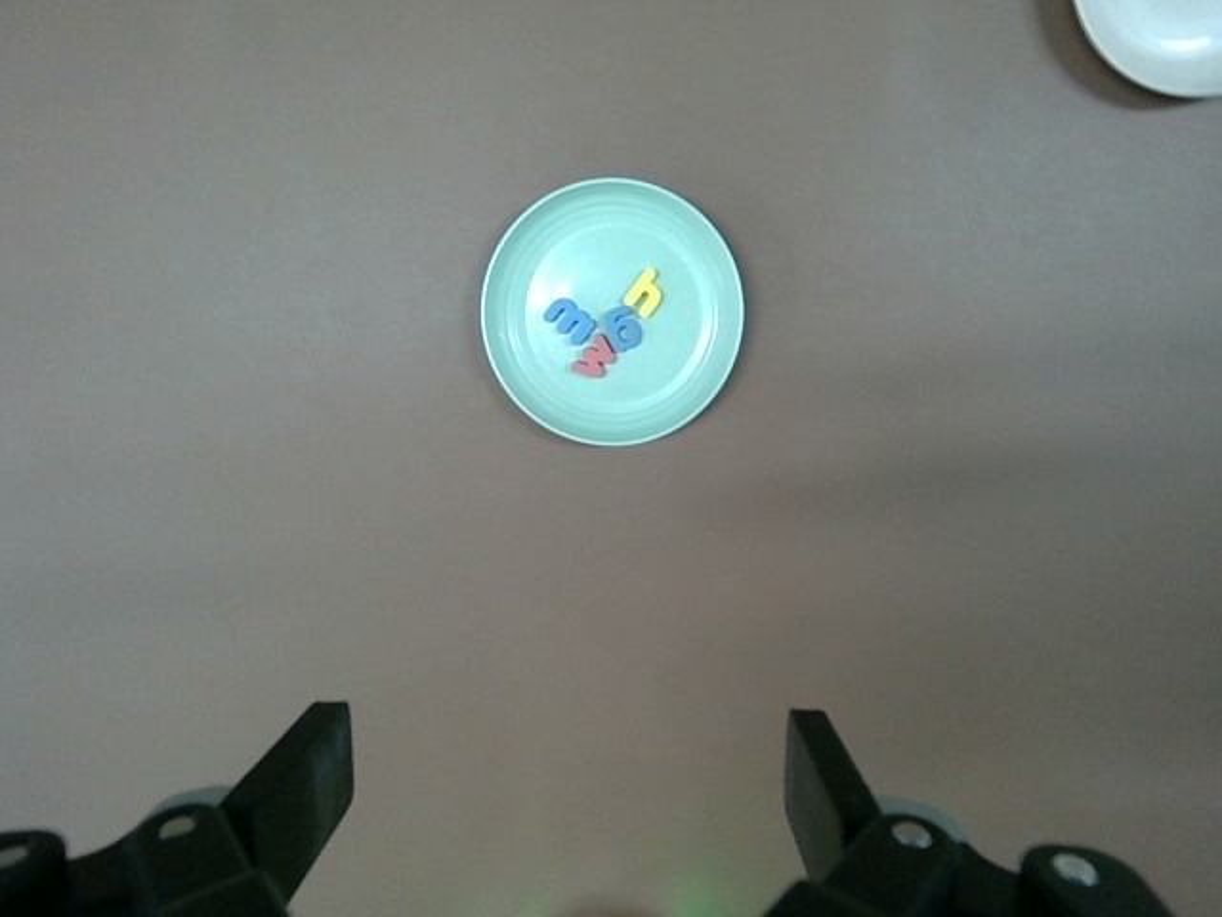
The physical width of the green plate at <611, 224> comes out to 7.9 inches.
The camera is separated from the green plate at <611, 224> by 22.3 inches.
